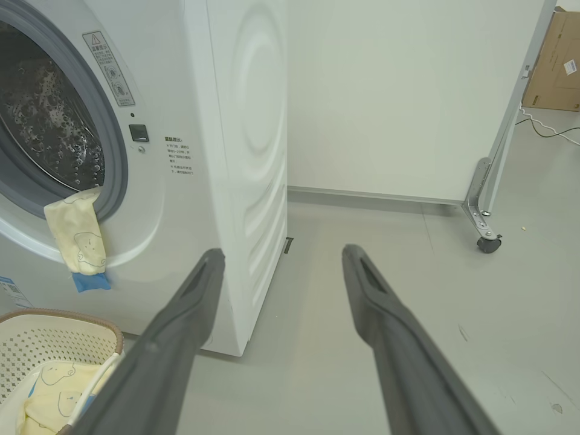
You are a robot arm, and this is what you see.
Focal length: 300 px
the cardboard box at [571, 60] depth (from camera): 72.3 in
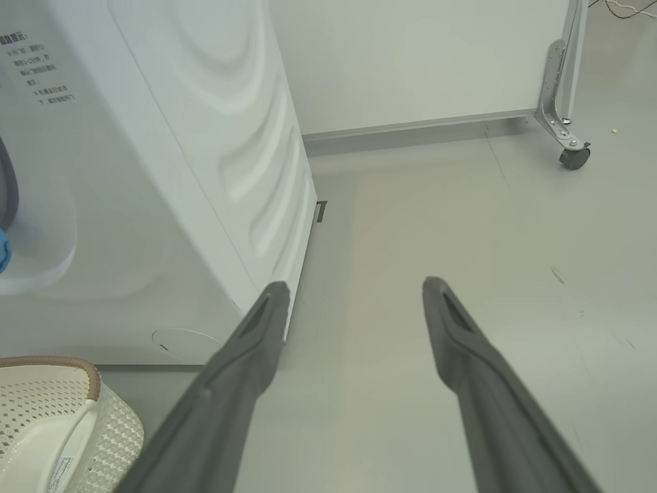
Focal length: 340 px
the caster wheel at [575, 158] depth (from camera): 28.3 in
